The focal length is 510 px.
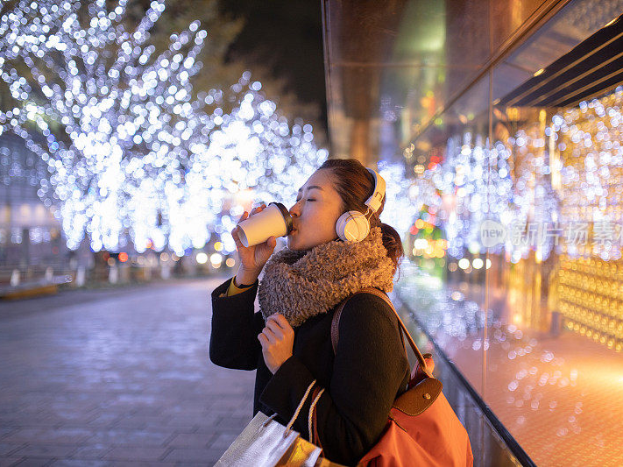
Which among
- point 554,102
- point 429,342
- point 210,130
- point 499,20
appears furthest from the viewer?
point 210,130

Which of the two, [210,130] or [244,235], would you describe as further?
[210,130]

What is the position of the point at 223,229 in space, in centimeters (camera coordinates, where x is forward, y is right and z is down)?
(2587, -438, -17)

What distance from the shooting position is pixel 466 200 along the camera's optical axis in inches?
284

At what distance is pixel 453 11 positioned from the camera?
3661 millimetres

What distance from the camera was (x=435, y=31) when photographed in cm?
412

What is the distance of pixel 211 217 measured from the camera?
24594mm

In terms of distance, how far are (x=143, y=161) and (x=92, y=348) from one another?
1083 cm

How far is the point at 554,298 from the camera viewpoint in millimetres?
6005

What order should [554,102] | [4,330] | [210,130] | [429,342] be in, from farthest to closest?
[210,130] > [4,330] > [429,342] > [554,102]

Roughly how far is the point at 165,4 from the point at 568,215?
13.0 m

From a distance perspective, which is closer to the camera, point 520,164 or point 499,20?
point 499,20

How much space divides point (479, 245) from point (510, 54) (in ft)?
9.12

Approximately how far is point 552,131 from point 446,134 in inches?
106

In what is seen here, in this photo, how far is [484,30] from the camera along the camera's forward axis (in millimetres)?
3861

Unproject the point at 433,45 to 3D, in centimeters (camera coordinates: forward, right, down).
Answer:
(445, 106, -163)

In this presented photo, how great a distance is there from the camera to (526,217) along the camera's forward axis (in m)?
4.96

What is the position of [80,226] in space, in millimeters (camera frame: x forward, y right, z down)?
(15757, -6994, -212)

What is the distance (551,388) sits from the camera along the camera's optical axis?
4.51m

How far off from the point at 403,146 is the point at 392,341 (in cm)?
1026

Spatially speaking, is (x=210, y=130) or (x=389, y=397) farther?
(x=210, y=130)

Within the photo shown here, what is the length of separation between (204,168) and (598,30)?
2058 centimetres

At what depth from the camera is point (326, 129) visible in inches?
1253
